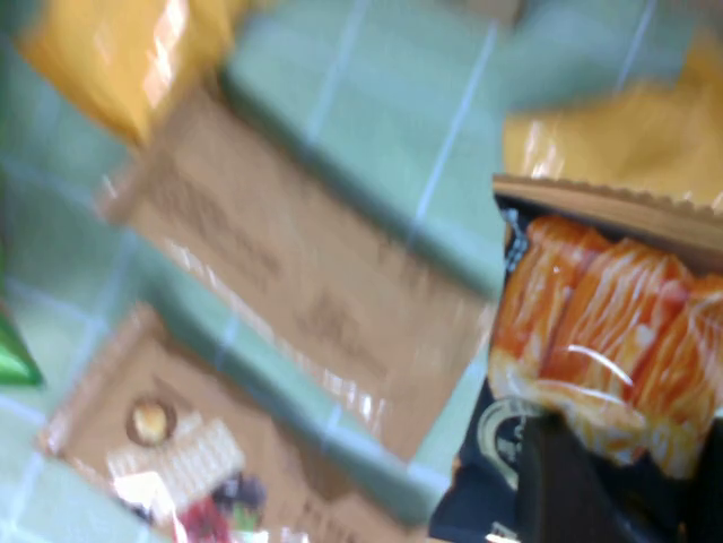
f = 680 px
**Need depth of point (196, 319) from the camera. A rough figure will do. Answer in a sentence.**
Along the camera's viewing axis, point (196, 319) is 0.25 metres out.

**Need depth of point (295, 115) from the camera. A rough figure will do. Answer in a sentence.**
Along the camera's viewing axis, point (295, 115) is 0.25 metres out.

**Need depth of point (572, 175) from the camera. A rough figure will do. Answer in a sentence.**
Along the camera's viewing axis, point (572, 175) is 0.23 metres out.

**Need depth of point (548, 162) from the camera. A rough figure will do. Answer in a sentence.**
Along the camera's viewing axis, point (548, 162) is 0.23 metres out.

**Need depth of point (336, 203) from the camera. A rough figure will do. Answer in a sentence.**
Along the camera's viewing axis, point (336, 203) is 0.24 metres out.

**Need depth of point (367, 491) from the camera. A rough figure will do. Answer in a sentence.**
Along the camera's viewing axis, point (367, 491) is 0.24 metres out.

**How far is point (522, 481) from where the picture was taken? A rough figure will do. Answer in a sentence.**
Point (522, 481) appears at a camera distance of 0.11 metres.

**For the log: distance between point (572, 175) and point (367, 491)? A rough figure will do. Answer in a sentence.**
Taking depth into account, point (572, 175) and point (367, 491) are 0.13 metres apart.

